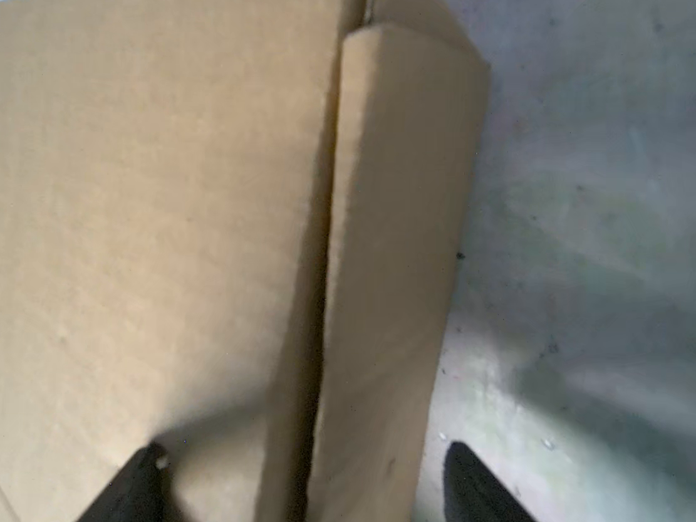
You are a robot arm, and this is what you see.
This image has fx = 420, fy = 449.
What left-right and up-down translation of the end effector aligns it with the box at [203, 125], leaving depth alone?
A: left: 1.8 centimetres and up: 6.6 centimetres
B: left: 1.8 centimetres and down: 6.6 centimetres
A: left: 1.8 centimetres and up: 6.6 centimetres
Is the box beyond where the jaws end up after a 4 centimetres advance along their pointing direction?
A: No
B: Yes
A: No
